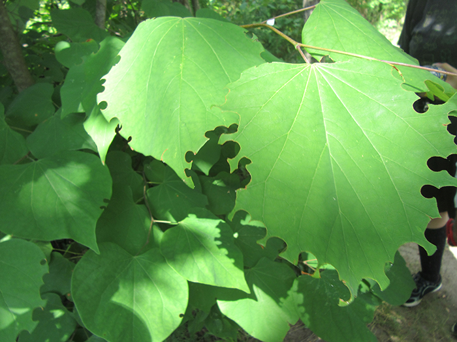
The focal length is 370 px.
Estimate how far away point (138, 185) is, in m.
1.010
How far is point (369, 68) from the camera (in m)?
0.644
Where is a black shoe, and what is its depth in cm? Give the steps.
Position in the image: (422, 289)
Edges: (403, 305), (440, 275)
Size in the image = sqrt((440 - 403)^2 + (305 - 275)^2) = 48 px
Physical size: about 22.5 cm
Depth = focal length * physical size / size in the image = 370 * 22.5 / 48 = 173.4 cm
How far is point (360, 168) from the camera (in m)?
0.615
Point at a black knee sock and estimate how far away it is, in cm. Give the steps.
Position in the image: (436, 257)
Edges: (428, 280), (438, 228)
Size in the image = sqrt((438 - 428)^2 + (280 - 228)^2) = 53 px
Physical size: about 23.9 cm
Depth = focal length * physical size / size in the image = 370 * 23.9 / 53 = 166.8 cm
